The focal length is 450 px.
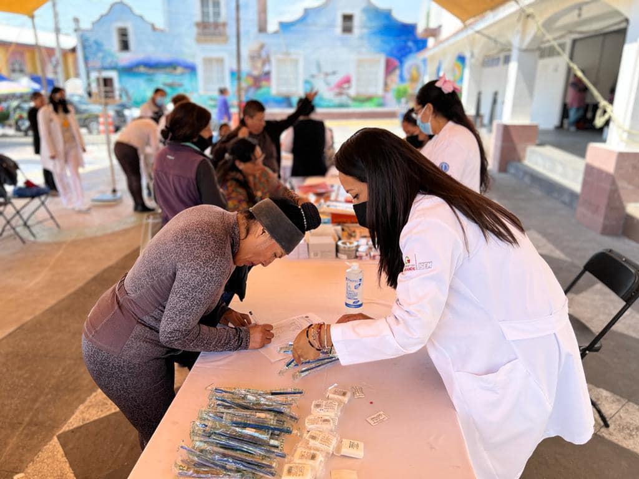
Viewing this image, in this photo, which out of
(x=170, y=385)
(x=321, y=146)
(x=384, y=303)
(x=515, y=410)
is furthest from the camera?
(x=321, y=146)

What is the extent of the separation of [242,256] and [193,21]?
74.1 ft

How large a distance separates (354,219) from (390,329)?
1754 mm

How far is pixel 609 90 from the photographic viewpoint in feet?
39.4

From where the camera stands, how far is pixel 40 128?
5645mm

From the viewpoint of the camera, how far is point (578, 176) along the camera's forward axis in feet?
20.9

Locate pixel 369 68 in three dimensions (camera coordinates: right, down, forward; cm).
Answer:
(238, -820, 2178)

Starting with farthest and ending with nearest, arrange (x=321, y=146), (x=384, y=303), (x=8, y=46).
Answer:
1. (x=8, y=46)
2. (x=321, y=146)
3. (x=384, y=303)

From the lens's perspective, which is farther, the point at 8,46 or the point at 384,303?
the point at 8,46

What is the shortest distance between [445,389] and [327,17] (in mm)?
22582

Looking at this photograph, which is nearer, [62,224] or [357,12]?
[62,224]

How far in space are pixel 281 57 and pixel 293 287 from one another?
21271 millimetres

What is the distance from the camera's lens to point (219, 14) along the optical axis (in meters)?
21.2

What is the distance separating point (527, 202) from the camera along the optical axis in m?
6.43

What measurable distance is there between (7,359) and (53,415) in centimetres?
74

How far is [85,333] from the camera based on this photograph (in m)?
1.48

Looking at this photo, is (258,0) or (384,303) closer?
(384,303)

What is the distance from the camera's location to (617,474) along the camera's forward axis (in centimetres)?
192

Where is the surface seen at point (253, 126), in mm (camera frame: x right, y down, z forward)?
(-575, -975, 3938)

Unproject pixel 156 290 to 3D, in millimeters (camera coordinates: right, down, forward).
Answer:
(-479, 152, 1342)

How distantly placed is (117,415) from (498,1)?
17.4 ft

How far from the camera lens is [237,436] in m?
1.11

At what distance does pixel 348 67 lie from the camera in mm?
21609
